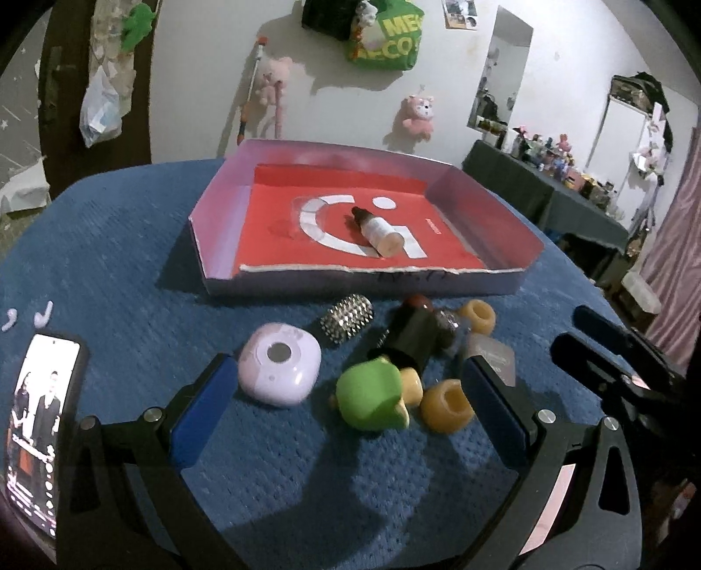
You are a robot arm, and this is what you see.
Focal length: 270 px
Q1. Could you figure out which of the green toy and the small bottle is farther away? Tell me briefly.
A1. the small bottle

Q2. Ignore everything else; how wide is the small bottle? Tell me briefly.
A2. About 2.7 centimeters.

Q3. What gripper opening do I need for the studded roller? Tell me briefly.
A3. 2.4 centimeters, roughly.

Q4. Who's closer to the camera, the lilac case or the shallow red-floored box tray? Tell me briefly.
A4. The lilac case, by the look of it.

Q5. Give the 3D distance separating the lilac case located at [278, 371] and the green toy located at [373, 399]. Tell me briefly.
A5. Around 5.2 centimeters.

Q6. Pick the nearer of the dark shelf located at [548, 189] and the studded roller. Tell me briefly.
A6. The studded roller sits closer.

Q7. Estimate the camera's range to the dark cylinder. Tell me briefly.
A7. 15.3 centimeters.

